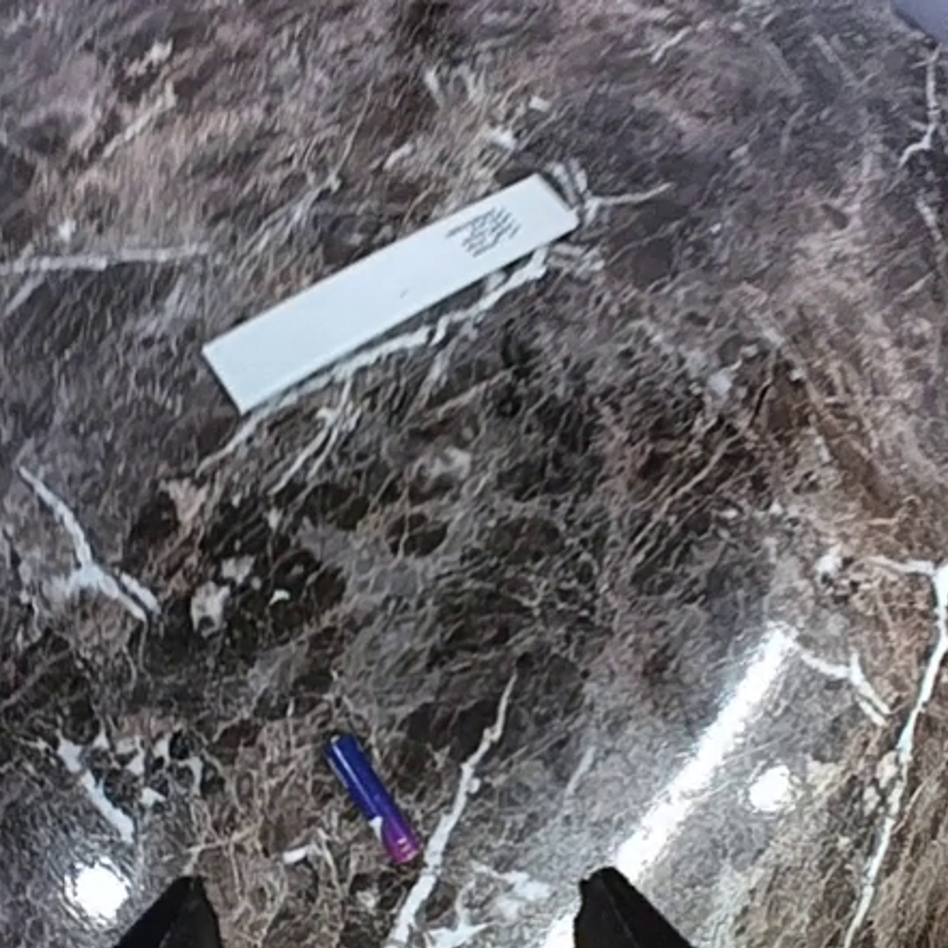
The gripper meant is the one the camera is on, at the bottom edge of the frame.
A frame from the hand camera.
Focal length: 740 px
How far should you strafe to line up with the blue-purple battery?
1.4 centimetres to the left, approximately.
What's the along-axis gap between the gripper tips and the blue-purple battery?
Roughly 10.4 centimetres ahead of the tips.
